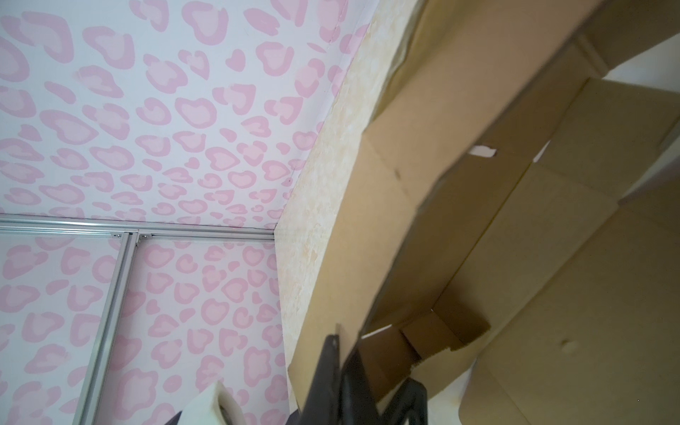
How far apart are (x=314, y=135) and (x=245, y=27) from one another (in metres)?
0.240

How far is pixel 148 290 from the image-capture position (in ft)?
2.096

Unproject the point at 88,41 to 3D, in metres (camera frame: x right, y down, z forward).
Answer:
(-0.383, -0.247, 0.365)

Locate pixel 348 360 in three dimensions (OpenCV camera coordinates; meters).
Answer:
(0.003, 0.044, 0.077)

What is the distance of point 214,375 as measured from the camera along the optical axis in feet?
2.009

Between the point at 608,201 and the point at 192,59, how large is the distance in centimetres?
54.5

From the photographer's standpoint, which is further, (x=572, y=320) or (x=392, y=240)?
(x=572, y=320)

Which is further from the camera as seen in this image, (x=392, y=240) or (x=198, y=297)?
(x=198, y=297)

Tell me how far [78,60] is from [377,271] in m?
0.582

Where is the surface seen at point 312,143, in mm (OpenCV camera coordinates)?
(-65, -165, 599)

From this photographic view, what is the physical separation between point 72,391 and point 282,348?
44.5 centimetres

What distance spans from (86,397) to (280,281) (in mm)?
436

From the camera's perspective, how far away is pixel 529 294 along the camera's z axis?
0.538 feet

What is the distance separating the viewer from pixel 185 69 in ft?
1.374

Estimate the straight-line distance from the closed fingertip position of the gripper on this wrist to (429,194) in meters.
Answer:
0.071

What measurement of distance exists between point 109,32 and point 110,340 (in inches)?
22.87

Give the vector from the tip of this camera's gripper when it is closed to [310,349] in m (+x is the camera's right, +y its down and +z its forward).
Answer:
(-0.012, 0.010, 0.019)

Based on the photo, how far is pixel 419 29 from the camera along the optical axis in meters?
0.061

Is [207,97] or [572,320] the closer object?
[572,320]

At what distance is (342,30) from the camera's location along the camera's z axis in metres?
0.419

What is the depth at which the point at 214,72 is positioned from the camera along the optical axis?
0.431 m

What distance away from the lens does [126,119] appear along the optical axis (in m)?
0.465

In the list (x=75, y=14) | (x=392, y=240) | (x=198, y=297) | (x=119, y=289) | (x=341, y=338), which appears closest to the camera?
(x=392, y=240)

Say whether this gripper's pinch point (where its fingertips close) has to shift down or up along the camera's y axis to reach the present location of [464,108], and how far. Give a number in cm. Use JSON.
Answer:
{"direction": "up", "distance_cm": 7.2}

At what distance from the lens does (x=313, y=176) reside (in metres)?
0.547

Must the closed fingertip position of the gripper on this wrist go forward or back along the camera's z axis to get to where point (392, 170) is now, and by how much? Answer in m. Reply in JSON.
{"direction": "back", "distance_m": 0.028}

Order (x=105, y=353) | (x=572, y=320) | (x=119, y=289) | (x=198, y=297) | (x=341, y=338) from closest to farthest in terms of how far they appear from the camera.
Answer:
(x=341, y=338), (x=572, y=320), (x=105, y=353), (x=119, y=289), (x=198, y=297)
